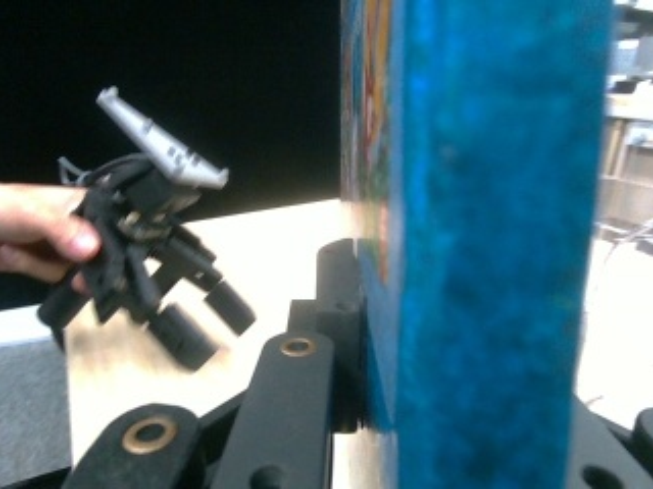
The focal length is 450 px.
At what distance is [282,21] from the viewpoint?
127.2 cm

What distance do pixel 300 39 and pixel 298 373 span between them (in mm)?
1394

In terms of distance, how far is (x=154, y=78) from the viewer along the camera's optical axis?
1.173 metres

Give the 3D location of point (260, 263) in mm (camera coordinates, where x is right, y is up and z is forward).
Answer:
(-71, -21, 479)

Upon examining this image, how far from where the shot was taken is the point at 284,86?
132.6 centimetres

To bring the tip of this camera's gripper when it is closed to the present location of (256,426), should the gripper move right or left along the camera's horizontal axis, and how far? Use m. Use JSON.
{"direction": "left", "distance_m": 0.018}

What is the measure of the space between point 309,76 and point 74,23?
62.4 centimetres

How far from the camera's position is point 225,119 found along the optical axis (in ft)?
4.192

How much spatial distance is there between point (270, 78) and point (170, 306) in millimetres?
1165

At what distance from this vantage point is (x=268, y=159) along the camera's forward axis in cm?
136.1

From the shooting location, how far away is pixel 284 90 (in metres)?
1.329

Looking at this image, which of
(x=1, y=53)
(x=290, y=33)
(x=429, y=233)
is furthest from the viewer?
(x=290, y=33)

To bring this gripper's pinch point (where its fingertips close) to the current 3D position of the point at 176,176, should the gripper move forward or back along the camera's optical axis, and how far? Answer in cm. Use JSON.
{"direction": "forward", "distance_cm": 17.1}

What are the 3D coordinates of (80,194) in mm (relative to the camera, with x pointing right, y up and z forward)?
(-158, 32, 285)

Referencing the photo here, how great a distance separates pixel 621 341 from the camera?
0.348 meters

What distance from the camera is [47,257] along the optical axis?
0.989 feet

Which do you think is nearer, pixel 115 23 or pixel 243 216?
pixel 243 216

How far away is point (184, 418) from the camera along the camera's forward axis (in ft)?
0.193

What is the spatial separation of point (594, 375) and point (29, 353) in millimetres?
1529

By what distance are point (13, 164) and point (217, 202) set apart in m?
0.510

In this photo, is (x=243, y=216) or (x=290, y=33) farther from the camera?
(x=290, y=33)

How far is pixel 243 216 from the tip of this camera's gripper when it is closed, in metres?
0.514

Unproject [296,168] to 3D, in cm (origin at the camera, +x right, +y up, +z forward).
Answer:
(-9.3, 24.2, 140.7)

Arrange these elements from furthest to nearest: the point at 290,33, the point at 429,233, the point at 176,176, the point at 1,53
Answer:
1. the point at 290,33
2. the point at 1,53
3. the point at 176,176
4. the point at 429,233

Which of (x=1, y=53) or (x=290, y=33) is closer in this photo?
(x=1, y=53)

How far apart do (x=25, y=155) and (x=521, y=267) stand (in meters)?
1.331

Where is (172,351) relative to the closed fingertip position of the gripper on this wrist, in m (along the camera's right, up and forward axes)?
(-0.100, -0.056, 0.149)
